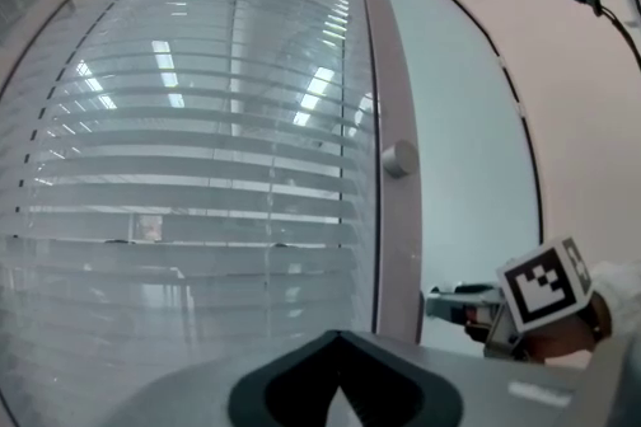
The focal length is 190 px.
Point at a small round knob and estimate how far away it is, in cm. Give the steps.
Position in the image: (398, 158)
Edge pixels: (394, 143), (406, 176)
Span in the image = sqrt((406 - 394)^2 + (176 - 143)^2) = 35 px
Actual span ≈ 2.9 cm
Depth = focal length * actual span / span in the image = 190 * 2.9 / 35 = 15.7 cm
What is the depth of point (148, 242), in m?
0.090
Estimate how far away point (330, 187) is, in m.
0.142
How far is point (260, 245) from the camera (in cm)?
12.1
